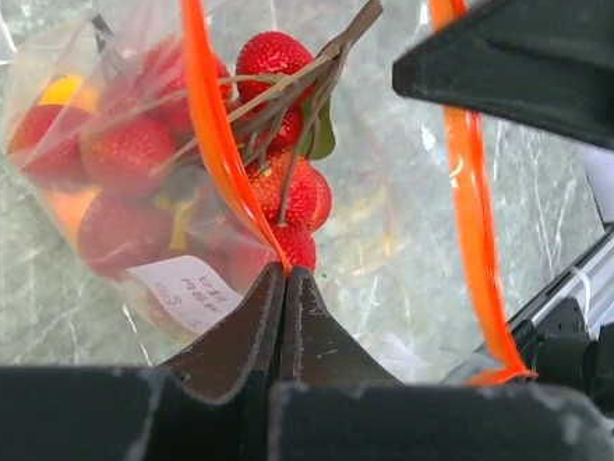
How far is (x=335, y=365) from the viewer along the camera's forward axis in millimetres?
82

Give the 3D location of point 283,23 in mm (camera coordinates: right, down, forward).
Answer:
(-19, -173, 450)

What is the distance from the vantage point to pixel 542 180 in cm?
64.2

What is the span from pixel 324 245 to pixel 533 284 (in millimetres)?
293

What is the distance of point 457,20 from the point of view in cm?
16.9

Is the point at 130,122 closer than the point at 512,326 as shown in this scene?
Yes

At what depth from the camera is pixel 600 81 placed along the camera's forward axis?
0.520 ft

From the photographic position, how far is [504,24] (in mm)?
162

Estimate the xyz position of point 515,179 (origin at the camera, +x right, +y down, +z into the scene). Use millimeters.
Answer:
(236, -58, 612)

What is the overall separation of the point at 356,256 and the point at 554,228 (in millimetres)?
312

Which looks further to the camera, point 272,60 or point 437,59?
point 272,60

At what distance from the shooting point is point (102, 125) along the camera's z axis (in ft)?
0.713

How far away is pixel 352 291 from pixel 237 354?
0.376 meters

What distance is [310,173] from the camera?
0.788 feet

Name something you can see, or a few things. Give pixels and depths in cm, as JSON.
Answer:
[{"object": "zipper", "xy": [204, 84], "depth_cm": 13.4}]

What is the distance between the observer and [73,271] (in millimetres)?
335

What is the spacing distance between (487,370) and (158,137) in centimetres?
42.8

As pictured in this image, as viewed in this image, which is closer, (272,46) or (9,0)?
(272,46)
